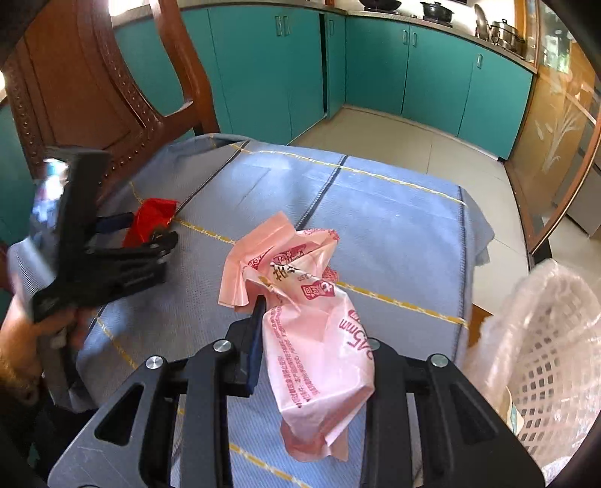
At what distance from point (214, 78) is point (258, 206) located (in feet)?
1.95

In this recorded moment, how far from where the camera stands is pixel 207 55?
1.563 feet

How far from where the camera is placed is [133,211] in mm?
262

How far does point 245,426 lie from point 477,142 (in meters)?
1.79

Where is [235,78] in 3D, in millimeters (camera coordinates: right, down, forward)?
(-210, -559, 617)

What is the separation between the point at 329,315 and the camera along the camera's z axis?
9.3 centimetres

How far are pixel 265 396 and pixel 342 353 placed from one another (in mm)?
97

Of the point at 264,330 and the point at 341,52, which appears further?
the point at 341,52

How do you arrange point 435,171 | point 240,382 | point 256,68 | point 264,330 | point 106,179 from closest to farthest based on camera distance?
point 240,382 → point 264,330 → point 106,179 → point 256,68 → point 435,171

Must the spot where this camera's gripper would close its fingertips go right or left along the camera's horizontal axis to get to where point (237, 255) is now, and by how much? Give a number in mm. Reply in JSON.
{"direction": "left", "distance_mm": 35}

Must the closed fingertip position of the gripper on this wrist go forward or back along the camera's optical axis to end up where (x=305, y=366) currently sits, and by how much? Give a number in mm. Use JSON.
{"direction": "back", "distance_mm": 55}

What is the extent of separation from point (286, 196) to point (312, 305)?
0.18m

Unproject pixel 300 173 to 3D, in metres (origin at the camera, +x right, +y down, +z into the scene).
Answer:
(0.004, -0.088, 0.282)

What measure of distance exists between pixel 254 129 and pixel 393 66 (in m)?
1.07

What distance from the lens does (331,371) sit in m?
0.07

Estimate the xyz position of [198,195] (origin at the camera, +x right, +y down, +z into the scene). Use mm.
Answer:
(-130, -64, 279)

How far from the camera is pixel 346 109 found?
148.1 cm

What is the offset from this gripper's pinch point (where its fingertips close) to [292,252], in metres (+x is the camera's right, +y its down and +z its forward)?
(-0.004, -0.031, 0.005)

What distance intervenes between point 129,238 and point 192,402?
0.20 meters

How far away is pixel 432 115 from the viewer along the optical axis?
1.18 m

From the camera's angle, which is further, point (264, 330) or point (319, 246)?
point (319, 246)

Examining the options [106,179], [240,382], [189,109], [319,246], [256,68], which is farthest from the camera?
[256,68]

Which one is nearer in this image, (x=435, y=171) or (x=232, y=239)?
(x=232, y=239)

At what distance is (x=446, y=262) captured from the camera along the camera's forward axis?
0.18 m

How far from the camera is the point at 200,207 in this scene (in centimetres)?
26.4

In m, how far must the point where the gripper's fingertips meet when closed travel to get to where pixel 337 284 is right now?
0.06

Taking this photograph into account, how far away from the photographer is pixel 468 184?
3.076 ft
